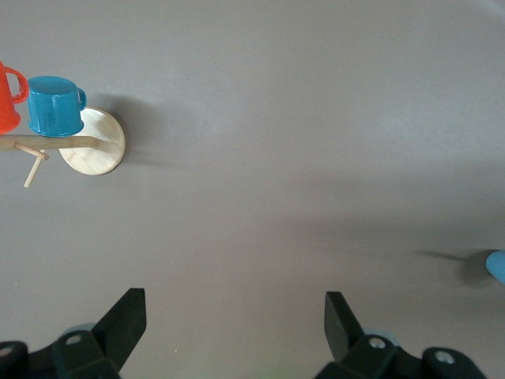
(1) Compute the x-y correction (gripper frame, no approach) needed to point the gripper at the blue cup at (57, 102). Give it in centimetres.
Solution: Move the gripper 27.8 cm left and 16.9 cm up.
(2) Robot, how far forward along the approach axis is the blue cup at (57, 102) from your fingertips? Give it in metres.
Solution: Approx. 0.292 m.
